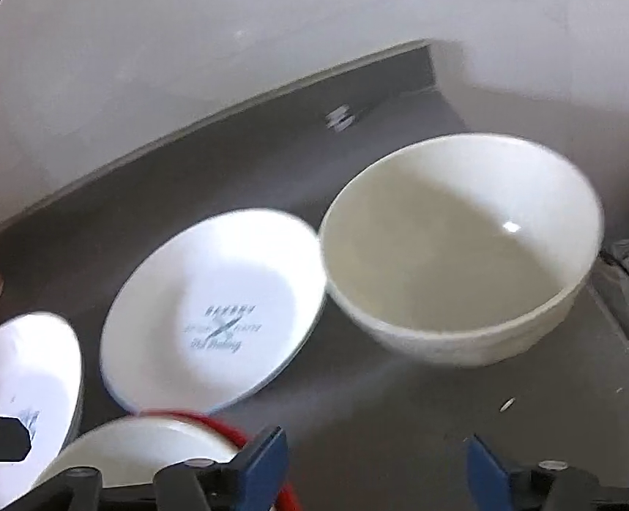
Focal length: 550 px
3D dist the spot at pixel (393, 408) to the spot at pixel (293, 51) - 35.8 cm
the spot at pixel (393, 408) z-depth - 30.1 cm
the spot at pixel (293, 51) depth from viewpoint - 50.2 cm
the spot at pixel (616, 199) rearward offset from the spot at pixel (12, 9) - 30.4 cm
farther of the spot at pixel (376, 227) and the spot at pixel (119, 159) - The spot at pixel (119, 159)
